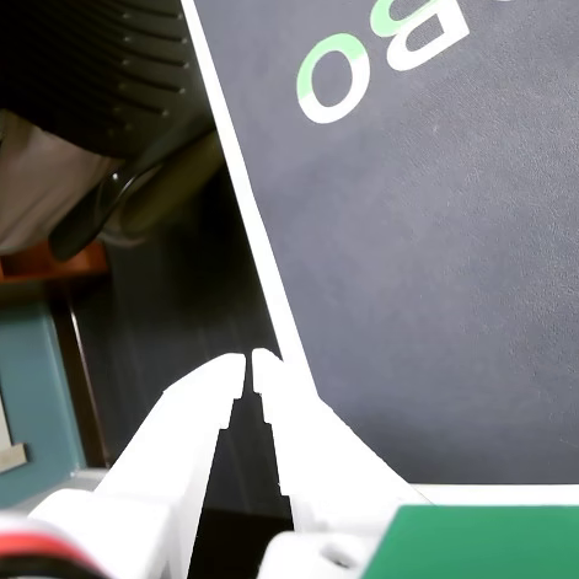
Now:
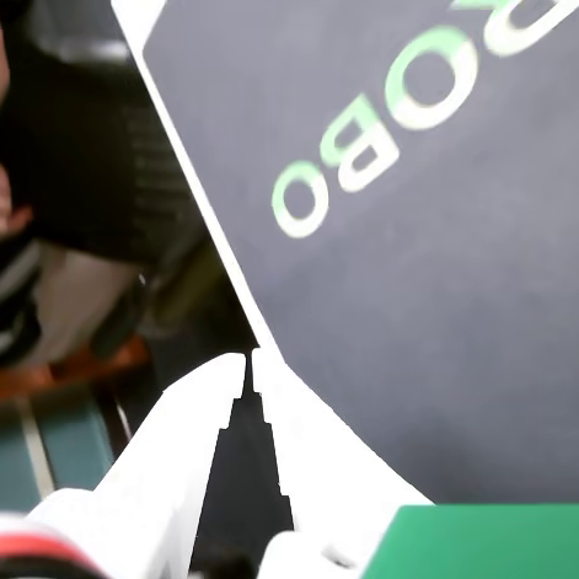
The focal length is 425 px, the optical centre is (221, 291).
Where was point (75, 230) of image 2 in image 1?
[46, 101]
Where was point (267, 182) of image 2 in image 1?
[296, 54]
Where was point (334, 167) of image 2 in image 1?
[385, 41]
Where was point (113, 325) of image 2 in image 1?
[77, 222]
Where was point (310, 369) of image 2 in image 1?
[305, 278]
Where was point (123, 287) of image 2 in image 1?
[93, 179]
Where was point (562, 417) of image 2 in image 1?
out of view
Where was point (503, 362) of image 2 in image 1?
[532, 285]
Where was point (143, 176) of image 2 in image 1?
[130, 53]
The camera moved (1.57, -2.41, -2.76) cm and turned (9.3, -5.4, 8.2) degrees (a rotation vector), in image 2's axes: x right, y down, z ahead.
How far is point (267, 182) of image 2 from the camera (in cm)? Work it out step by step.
In image 1: (296, 54)
Lens distortion: small
With the camera's turn undone = (296, 54) rotated by (-9.3, 5.4, -8.2) degrees = (303, 124)
Shift in y = 124 - 182 = -58 px
Pixels from centre = 124 - 291 = -167 px
Depth = (focal length × move down - pixels from centre × move ahead) / shift = (425 × (-2.41) - (-167) × (-2.76)) / (-58) = (-1024.25 - 460.92) / (-58) = -1485.17 / (-58) = 25.6 cm
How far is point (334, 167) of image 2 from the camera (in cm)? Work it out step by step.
In image 1: (385, 41)
Lens distortion: small
With the camera's turn undone = (385, 41) rotated by (-9.3, 5.4, -8.2) degrees = (386, 97)
Shift in y = 97 - 167 = -70 px
Pixels from centre = 97 - 291 = -194 px
Depth = (focal length × move down - pixels from centre × move ahead) / shift = (425 × (-2.41) - (-194) × (-2.76)) / (-70) = (-1024.25 - 535.44) / (-70) = -1559.69 / (-70) = 22.3 cm
